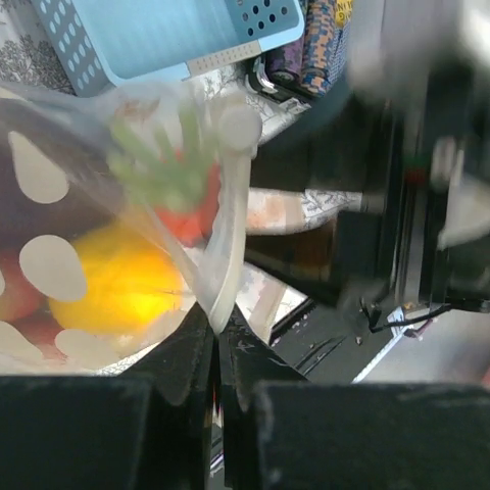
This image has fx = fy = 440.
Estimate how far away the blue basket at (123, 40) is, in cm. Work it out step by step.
Actual size ≈ 17.7 cm
Opposite edges: (55, 48), (273, 48)
Size in pixels = 273 − 55 = 218 px
Distance = focal length × actual size / size in pixels = 440 × 17.7 / 218 = 35.7 cm
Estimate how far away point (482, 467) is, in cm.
3.0
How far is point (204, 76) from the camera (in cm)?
43.8
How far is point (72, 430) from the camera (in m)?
0.031
